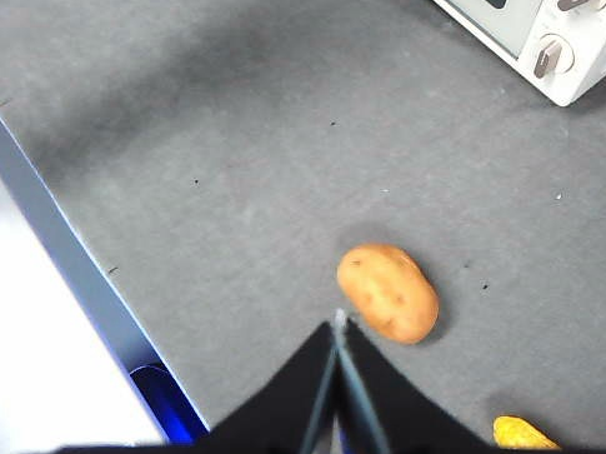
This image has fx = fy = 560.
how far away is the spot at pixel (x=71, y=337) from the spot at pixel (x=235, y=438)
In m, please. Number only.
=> 0.451
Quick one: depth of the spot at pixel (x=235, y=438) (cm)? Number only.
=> 8.0
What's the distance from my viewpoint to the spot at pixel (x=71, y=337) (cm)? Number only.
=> 48.7
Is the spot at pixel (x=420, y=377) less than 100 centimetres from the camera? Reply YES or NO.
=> YES
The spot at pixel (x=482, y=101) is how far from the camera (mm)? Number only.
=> 553
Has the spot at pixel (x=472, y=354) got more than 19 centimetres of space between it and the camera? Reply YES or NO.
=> YES
